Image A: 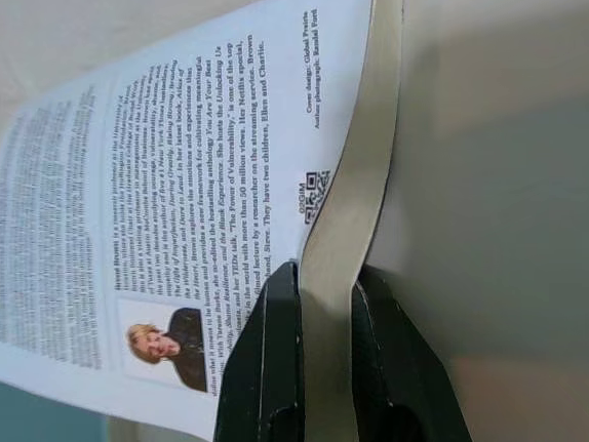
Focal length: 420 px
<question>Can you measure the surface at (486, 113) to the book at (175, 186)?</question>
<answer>8.0 cm</answer>
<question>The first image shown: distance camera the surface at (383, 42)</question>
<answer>9.2 cm</answer>
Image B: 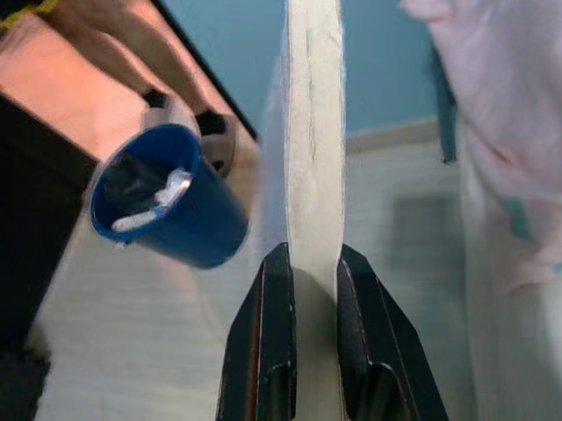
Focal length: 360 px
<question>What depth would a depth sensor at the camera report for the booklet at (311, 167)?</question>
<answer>8.8 cm</answer>
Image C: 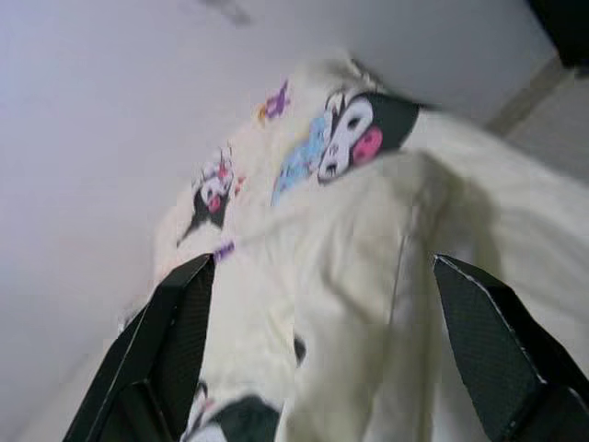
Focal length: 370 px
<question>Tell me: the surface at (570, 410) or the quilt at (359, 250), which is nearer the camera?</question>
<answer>The surface at (570, 410)</answer>
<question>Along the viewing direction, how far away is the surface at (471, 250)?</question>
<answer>24.5 cm</answer>
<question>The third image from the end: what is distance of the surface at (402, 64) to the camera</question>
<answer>9.5 cm</answer>
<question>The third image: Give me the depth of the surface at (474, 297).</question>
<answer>9.1 cm</answer>
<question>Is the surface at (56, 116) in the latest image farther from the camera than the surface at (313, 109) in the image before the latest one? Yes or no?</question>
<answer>Yes</answer>
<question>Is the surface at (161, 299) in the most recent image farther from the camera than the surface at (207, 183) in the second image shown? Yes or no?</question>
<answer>No</answer>
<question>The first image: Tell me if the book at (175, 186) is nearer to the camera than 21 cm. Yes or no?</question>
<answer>Yes</answer>
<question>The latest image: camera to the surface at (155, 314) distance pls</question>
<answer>7.9 cm</answer>
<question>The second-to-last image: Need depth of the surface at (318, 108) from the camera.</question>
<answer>9.2 cm</answer>
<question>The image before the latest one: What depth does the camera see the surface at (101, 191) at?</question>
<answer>86.6 cm</answer>
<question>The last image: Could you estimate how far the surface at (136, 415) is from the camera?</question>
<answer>6.7 cm</answer>
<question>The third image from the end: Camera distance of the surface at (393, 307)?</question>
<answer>8.7 cm</answer>
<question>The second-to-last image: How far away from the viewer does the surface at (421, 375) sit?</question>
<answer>6.3 cm</answer>
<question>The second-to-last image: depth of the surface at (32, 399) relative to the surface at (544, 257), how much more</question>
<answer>74.0 cm</answer>
